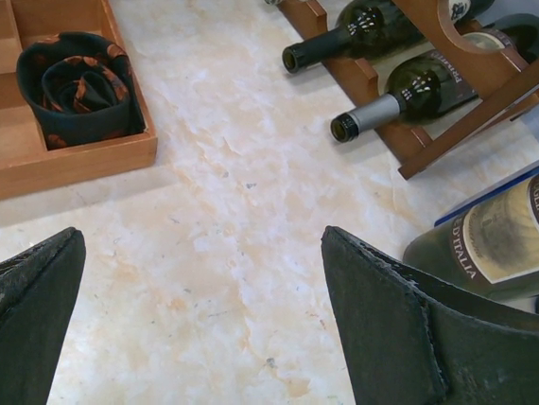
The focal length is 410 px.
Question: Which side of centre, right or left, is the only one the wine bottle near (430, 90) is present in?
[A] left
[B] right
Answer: B

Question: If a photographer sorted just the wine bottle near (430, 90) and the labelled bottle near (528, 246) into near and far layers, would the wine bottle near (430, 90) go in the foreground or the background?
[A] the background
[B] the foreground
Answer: A

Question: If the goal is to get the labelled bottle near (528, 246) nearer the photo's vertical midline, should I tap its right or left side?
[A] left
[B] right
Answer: B

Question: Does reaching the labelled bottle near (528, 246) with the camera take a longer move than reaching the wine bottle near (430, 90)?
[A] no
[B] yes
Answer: A

